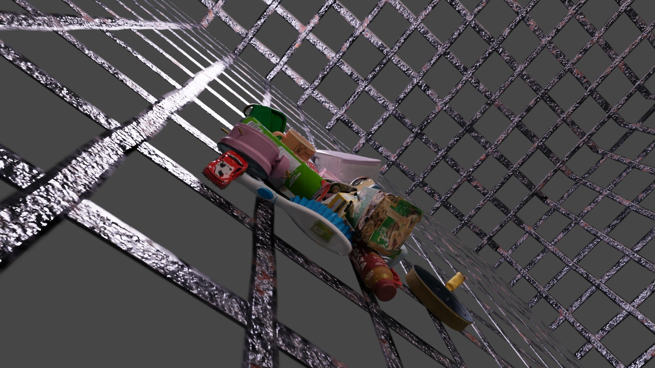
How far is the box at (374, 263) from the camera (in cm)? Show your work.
Edge pixels: (352, 246), (401, 285)
True span across the line of sight ≈ 14.3 cm
Apparent span = √((401 - 352)² + (285 - 246)²) = 63 px
Focal length ≈ 470 px
Distance = focal length × true span / apparent span = 470 × 14.3 / 63 = 106.7 cm
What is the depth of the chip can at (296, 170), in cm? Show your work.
Edge pixels: (242, 119), (326, 194)
True span across the line of sight ≈ 24.2 cm
Apparent span = √((326 - 242)² + (194 - 119)²) = 113 px
Distance = focal length × true span / apparent span = 470 × 24.2 / 113 = 100.7 cm
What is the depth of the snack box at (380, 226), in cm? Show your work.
Edge pixels: (354, 201), (408, 237)
True span across the line of sight ≈ 13.5 cm
Apparent span = √((408 - 354)² + (237 - 201)²) = 65 px
Distance = focal length × true span / apparent span = 470 × 13.5 / 65 = 97.6 cm
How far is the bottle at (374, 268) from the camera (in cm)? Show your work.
Edge pixels: (354, 244), (394, 297)
True span across the line of sight ≈ 13.3 cm
Apparent span = √((394 - 354)² + (297 - 244)²) = 66 px
Distance = focal length × true span / apparent span = 470 × 13.3 / 66 = 94.7 cm
